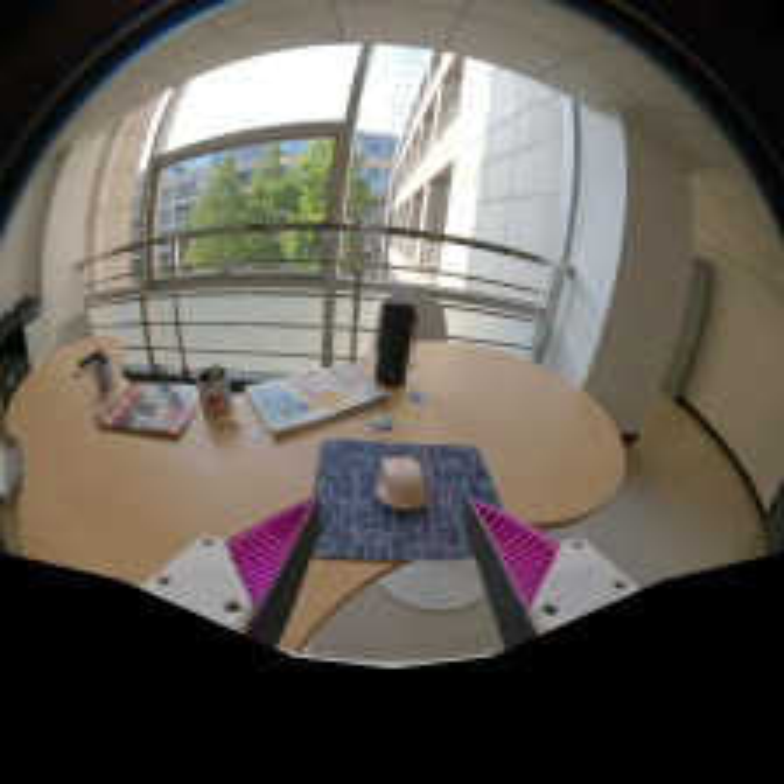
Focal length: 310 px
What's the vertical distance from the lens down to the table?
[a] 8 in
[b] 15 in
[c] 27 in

b

